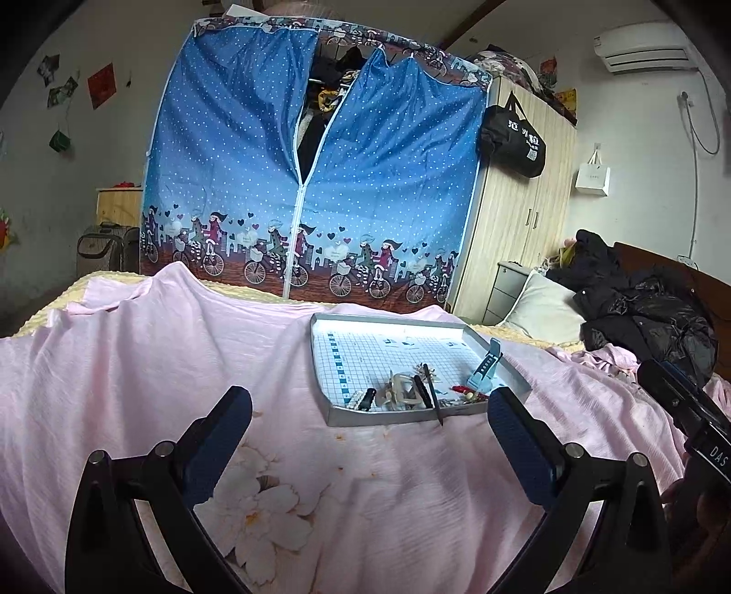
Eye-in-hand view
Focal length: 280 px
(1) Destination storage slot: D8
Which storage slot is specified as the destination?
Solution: The specified destination is storage slot D8.
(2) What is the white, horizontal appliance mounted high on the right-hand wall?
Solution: An air conditioner
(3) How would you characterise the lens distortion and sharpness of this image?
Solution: The image has noticeable wide-angle distortion, and its fine details are somewhat soft.
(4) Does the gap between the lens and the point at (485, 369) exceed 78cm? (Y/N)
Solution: N.
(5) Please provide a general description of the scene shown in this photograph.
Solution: The photograph shows a bedroom in which a shallow tray of small items rests on a bed covered with a pink sheet. Behind the bed stand a blue fabric wardrobe and a pale wooden cabinet, and dark clothing is piled beside a pillow on the right. The two black jaws of a gripper are visible in the foreground.
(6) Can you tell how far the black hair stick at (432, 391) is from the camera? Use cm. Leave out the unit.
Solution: 36.5
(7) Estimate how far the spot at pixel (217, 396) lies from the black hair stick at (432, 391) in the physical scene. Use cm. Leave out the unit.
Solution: 27.6
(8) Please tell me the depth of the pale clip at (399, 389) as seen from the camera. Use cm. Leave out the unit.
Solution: 35.9
